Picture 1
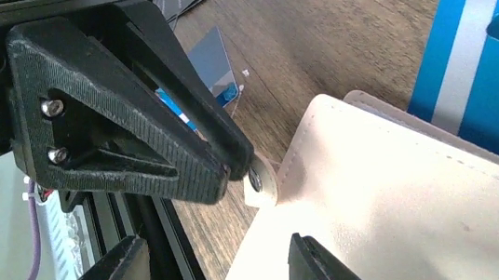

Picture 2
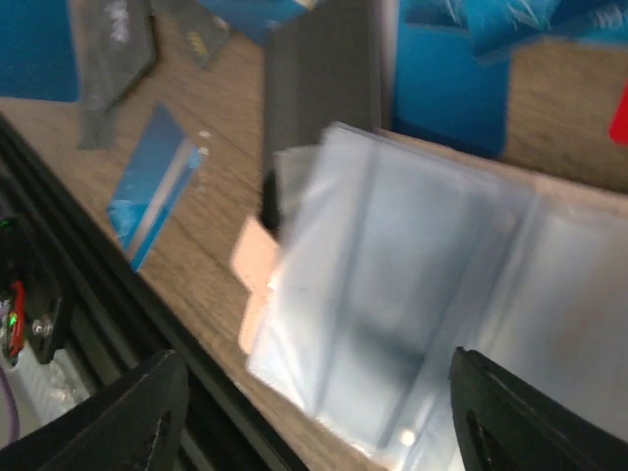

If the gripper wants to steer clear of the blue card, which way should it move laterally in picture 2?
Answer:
right
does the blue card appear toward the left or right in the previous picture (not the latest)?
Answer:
right
